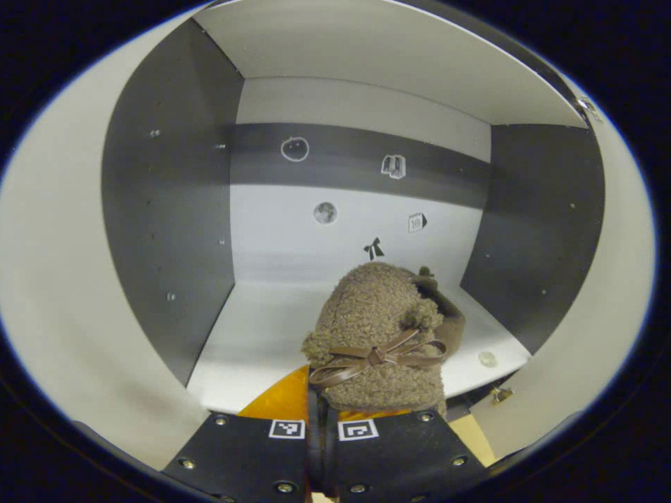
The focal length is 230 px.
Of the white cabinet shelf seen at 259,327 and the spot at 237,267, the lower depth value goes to the white cabinet shelf seen at 259,327.
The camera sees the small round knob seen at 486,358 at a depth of 319 millimetres.
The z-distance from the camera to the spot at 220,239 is 322 millimetres.
